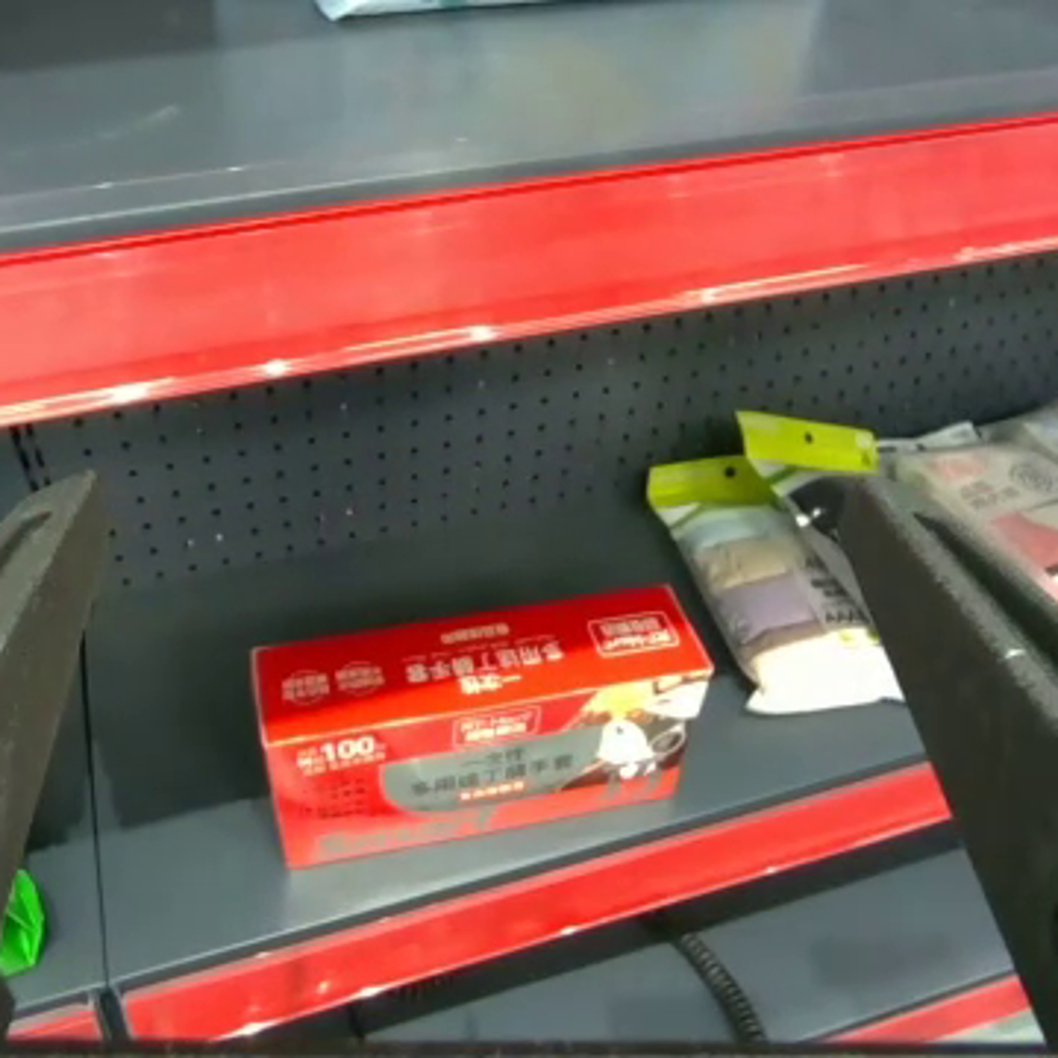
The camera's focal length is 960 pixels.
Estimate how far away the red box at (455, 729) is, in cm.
50.3
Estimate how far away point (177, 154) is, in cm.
26.0
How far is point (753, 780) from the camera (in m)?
0.590
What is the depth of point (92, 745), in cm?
63.3
